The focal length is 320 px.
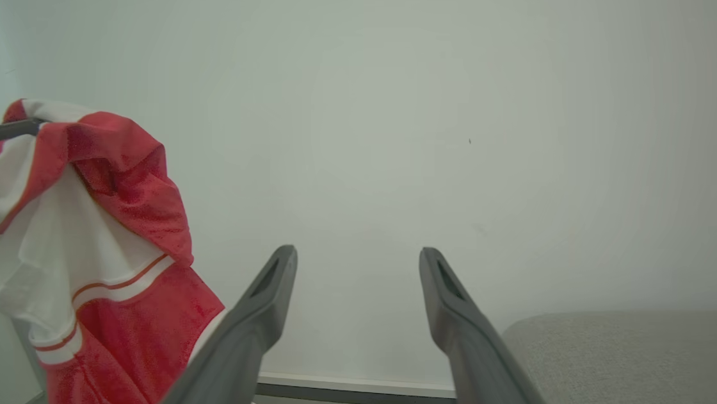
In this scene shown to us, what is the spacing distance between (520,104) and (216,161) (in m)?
0.59

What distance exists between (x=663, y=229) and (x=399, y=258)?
0.47 meters

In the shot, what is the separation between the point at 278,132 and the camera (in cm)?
62.5

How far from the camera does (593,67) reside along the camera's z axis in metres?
0.50

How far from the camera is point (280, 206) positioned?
25.68 inches

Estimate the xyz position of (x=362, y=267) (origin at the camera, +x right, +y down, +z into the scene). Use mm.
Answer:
(5, 137, 642)

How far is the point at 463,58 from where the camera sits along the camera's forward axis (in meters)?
0.54

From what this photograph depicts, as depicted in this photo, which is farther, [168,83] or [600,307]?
[168,83]

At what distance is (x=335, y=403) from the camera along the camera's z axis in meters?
0.72

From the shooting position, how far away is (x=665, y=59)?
47.3cm

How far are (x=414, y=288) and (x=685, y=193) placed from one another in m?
0.49

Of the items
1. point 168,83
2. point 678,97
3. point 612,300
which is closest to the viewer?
point 678,97

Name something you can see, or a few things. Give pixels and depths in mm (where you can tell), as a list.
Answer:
- clothing (113, 313)
- seat (644, 365): 305 mm

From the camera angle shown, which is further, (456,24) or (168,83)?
(168,83)

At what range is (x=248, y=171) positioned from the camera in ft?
2.14

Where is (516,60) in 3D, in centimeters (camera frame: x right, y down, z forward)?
(25.4, -22.7, 52.1)

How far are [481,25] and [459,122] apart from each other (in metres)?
0.15

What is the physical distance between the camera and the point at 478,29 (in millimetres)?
525
